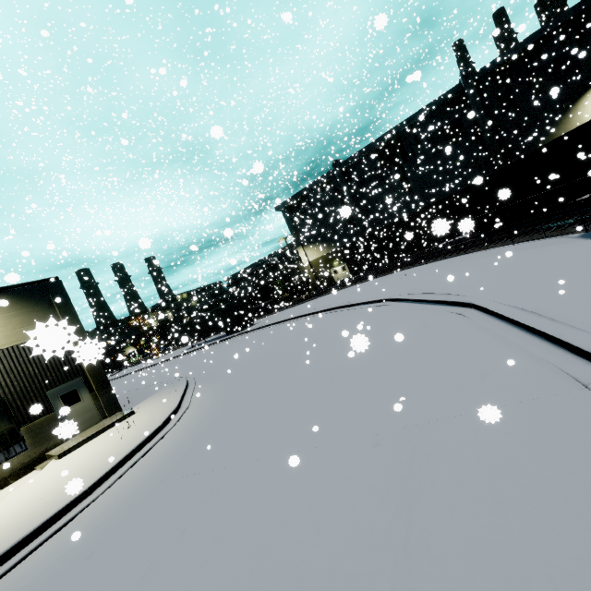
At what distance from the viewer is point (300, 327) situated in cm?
2038

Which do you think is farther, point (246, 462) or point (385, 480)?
point (246, 462)

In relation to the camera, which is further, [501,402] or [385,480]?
[501,402]

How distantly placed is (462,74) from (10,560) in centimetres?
4567

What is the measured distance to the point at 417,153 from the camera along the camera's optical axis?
37.4m

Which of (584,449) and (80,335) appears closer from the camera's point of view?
(584,449)

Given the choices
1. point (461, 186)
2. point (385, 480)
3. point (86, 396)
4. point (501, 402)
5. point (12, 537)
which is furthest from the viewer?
point (461, 186)

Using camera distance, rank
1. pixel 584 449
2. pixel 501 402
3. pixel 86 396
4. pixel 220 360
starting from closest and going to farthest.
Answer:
pixel 584 449
pixel 501 402
pixel 86 396
pixel 220 360

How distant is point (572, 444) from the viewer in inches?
136

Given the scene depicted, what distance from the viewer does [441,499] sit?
348cm

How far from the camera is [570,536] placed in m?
2.62

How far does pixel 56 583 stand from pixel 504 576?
6.73 m

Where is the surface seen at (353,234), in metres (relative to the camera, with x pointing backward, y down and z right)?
(-44.34, -9.22, 8.66)

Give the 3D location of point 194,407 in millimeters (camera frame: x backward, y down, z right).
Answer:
(-11977, 4547, -4098)

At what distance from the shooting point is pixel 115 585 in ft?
14.2

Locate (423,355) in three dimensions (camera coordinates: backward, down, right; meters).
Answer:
(-7.62, 1.54, 3.30)

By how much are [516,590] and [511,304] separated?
6.88 meters

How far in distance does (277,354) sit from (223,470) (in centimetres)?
896

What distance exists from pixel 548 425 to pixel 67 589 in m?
7.58

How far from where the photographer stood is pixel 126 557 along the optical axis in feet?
15.9

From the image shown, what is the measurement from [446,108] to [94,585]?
45.0 m

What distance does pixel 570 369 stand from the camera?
15.2 ft

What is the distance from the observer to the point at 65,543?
6090 millimetres
